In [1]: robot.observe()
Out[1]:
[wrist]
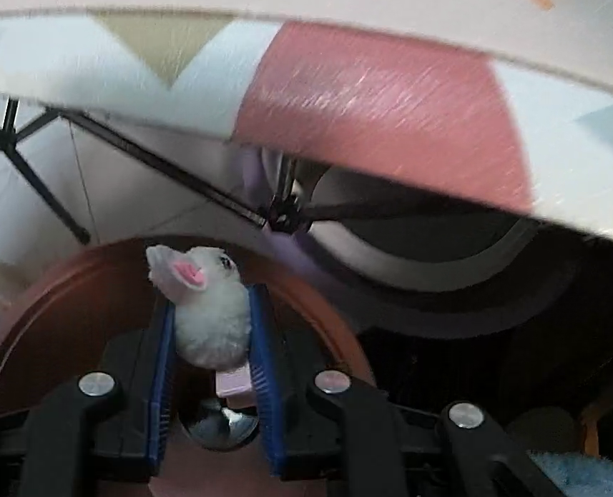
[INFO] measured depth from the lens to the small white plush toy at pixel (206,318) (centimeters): 10.8
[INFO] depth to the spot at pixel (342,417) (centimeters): 7.4
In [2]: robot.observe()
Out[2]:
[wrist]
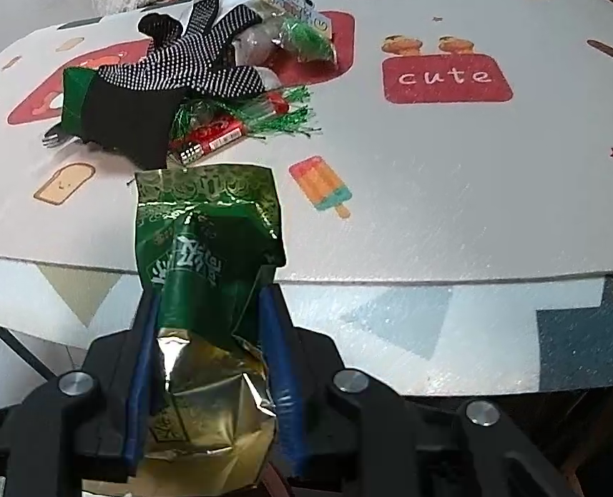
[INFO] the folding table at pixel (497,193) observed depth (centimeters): 21.2
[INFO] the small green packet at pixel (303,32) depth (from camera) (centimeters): 30.6
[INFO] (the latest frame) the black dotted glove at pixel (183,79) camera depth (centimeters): 26.6
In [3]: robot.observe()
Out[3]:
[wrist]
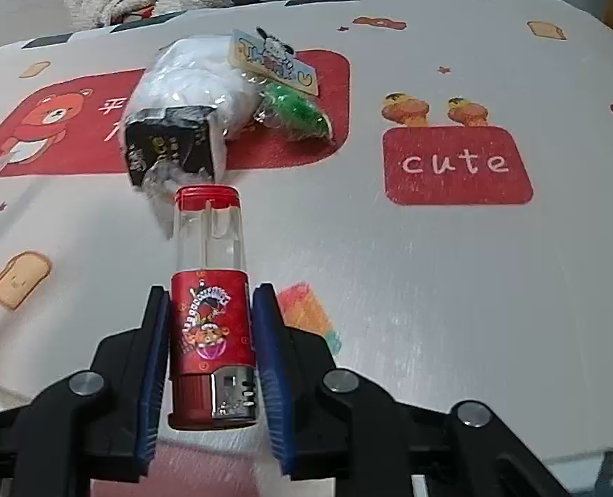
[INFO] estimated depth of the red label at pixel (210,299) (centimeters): 12.0
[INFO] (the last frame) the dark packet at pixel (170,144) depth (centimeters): 26.1
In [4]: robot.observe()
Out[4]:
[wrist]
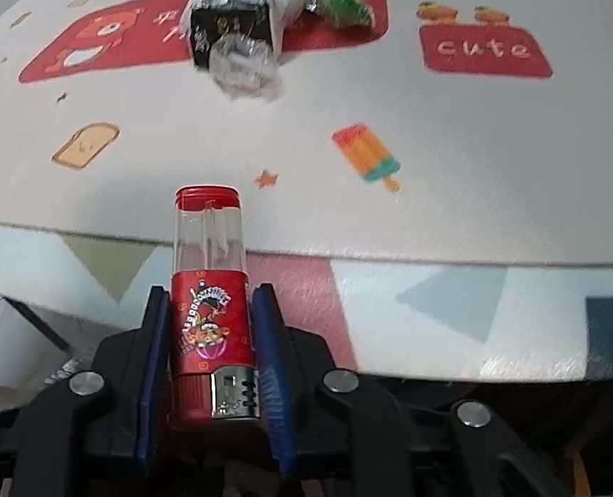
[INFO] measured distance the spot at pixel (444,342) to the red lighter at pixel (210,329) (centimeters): 9.5
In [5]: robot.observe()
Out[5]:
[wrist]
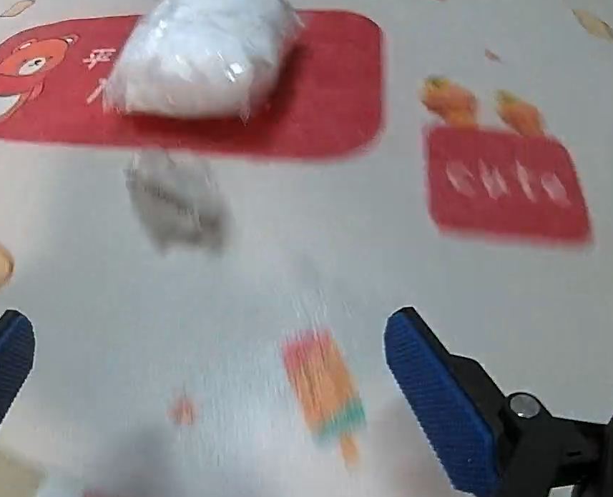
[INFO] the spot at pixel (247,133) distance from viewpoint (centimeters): 24.1
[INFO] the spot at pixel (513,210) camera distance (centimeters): 20.5
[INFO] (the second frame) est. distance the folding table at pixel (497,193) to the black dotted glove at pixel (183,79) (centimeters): 20.6
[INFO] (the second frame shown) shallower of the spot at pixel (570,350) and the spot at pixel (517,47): spot at pixel (570,350)
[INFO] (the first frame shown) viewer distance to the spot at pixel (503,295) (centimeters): 40.5
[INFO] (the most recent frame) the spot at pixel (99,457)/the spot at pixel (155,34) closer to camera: spot at pixel (99,457)
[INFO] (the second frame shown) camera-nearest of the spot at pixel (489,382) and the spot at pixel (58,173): spot at pixel (489,382)
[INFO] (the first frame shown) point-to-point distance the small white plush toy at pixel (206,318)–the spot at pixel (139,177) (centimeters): 68.7
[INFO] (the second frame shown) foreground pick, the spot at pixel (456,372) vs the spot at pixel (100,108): spot at pixel (456,372)
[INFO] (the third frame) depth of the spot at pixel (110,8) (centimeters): 77.4
